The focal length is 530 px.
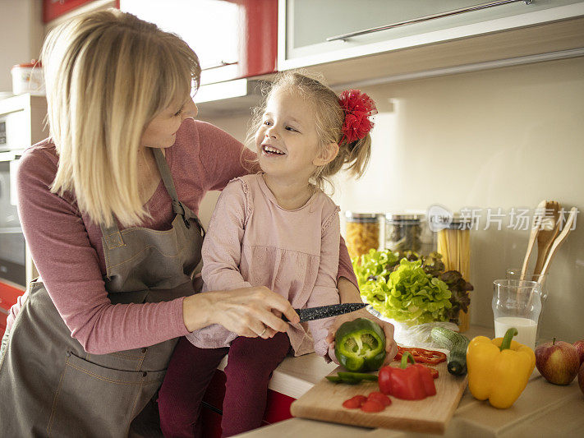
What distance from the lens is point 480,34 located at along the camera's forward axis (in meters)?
1.02

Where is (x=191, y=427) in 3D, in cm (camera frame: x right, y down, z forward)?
(-21, 45, 113)

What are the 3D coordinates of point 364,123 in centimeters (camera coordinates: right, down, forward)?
(16, -21, 117)

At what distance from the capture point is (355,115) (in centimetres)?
116

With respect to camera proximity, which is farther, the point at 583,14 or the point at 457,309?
the point at 457,309

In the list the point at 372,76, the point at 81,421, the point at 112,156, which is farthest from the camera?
the point at 372,76

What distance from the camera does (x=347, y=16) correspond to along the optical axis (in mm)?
1220

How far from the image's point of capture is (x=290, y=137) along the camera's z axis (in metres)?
1.11

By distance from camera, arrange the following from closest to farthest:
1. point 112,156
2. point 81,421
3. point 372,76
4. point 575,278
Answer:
point 112,156
point 81,421
point 575,278
point 372,76

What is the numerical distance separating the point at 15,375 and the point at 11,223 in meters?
1.24

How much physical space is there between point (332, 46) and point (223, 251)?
563 mm

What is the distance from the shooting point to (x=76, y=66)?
0.88m

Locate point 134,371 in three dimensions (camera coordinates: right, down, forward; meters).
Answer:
(-0.32, 0.31, 1.08)

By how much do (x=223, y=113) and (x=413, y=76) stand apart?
2.63 feet

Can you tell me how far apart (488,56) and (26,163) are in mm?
1037

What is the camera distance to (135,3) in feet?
6.01

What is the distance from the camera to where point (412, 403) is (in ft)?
2.70

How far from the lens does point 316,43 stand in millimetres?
1290

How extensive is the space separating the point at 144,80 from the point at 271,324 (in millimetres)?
467

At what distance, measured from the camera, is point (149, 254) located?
1073 millimetres

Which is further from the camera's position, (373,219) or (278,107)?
(373,219)

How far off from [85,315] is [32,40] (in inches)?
81.3

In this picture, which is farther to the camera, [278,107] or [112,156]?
[278,107]
